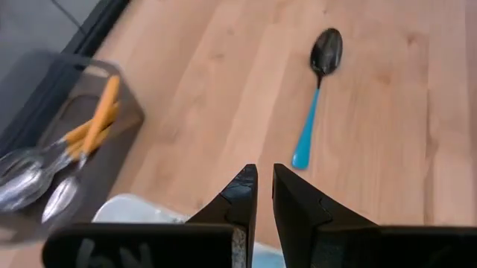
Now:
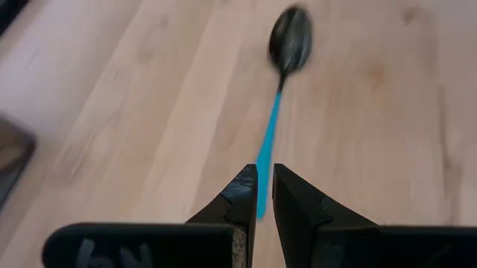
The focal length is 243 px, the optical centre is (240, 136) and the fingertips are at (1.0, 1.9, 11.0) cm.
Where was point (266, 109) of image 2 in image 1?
[308, 101]
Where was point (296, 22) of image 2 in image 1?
[332, 40]
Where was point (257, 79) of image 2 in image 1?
[302, 79]
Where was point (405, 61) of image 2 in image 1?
[406, 71]
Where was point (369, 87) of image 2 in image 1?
[380, 89]
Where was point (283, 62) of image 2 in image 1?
[320, 68]
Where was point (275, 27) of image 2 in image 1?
[317, 42]
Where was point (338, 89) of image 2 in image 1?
[358, 89]
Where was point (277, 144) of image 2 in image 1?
[315, 127]
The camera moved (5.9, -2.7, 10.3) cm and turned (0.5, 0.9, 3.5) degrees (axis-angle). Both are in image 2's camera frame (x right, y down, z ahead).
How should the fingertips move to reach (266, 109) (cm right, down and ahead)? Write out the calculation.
In image 1: (308, 101)
Lens distortion: small
Corrected for the turn = (308, 101) rotated by (-0.5, -0.9, -3.5) degrees = (302, 99)
Disparity in x = 302 − 266 = 36 px
Pixels from centre = 302 − 240 = 62 px
Depth = (focal length × move right − pixels from centre × move ahead) ÷ disparity = (243 × 5.9 − 62 × 10.3) ÷ 36 = (1433.7 − 638.6) ÷ 36 = 795.1 ÷ 36 = 22.1 cm
Right of the camera = (x − centre x) × depth ÷ focal length = (266 − 240) × 22.1 ÷ 243 = 2.4 cm
Down from the camera = (y − centre y) × depth ÷ focal length = (109 − 136) × 22.1 ÷ 243 = -2.5 cm
Offset = (right, down, depth) − fingertips = (2.4, -2.5, 22.1) − (1.0, 1.9, 11.0) = (1.4, -4.4, 11.1) cm
Between the fingers? no
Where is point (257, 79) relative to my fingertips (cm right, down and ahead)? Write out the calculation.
In image 1: (302, 79)
Lens distortion: small
Corrected for the turn = (302, 79) rotated by (-0.5, -0.9, -3.5) degrees = (294, 78)
Disparity in x = 294 − 257 = 37 px
Pixels from centre = 294 − 240 = 54 px
Depth = (focal length × move right − pixels from centre × move ahead) ÷ disparity = (243 × 5.9 − 54 × 10.3) ÷ 37 = (1433.7 − 556.2) ÷ 37 = 877.5 ÷ 37 = 23.7 cm
Right of the camera = (x − centre x) × depth ÷ focal length = (257 − 240) × 23.7 ÷ 243 = 1.7 cm
Down from the camera = (y − centre y) × depth ÷ focal length = (79 − 136) × 23.7 ÷ 243 = -5.6 cm
Offset = (right, down, depth) − fingertips = (1.7, -5.6, 23.7) − (1.0, 1.9, 11.0) = (0.7, -7.5, 12.7) cm
Between the fingers? no
